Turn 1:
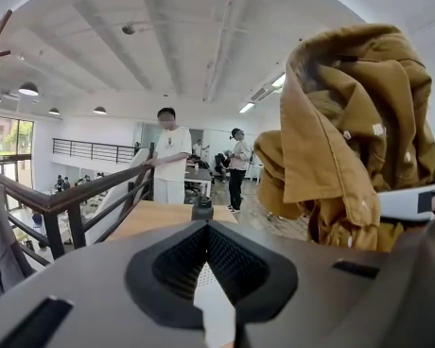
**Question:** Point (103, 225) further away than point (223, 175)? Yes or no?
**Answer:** no

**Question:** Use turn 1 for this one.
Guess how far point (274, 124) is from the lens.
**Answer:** 5.63 m

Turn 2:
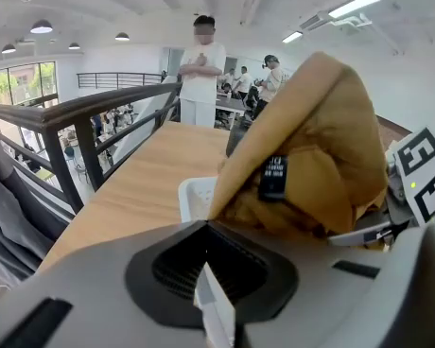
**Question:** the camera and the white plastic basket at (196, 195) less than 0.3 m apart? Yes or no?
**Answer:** yes

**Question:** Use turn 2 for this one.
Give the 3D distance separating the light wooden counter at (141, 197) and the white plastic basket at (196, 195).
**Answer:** 0.28 m

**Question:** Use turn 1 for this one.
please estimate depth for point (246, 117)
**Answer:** 6.23 m

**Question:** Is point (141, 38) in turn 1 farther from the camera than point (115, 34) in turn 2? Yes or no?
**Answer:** no

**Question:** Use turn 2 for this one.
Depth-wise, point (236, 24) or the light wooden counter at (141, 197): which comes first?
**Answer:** the light wooden counter at (141, 197)

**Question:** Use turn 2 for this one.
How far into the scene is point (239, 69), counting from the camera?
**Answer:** 4.74 m

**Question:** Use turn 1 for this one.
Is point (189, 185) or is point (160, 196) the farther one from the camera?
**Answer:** point (189, 185)

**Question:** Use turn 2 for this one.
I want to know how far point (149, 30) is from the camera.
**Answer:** 3.48 m

